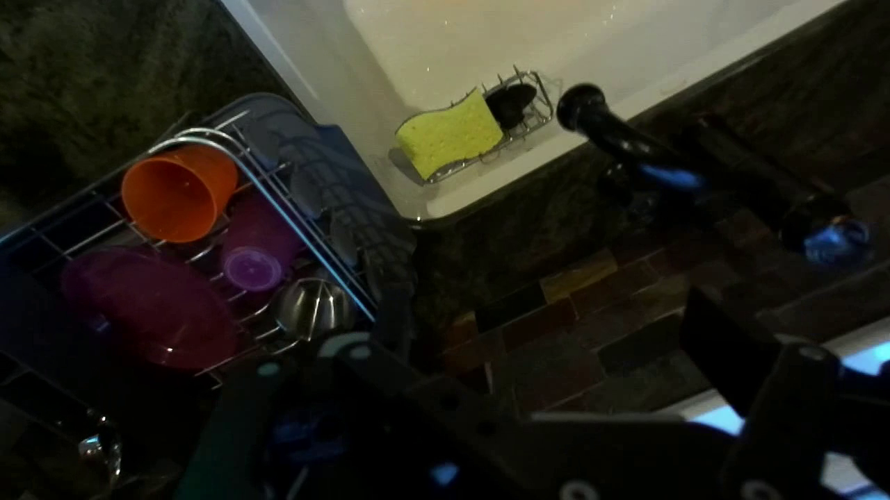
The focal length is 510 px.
Planning a pinch grasp: is the yellow sponge narrower than the 8.9 cm finger gap? (yes/no)
yes
As seen in the photo, which lies farther from the camera: the orange cup or the yellow sponge?
It would be the yellow sponge.
How long is it, the yellow sponge?
It measures roughly 11.5 cm.
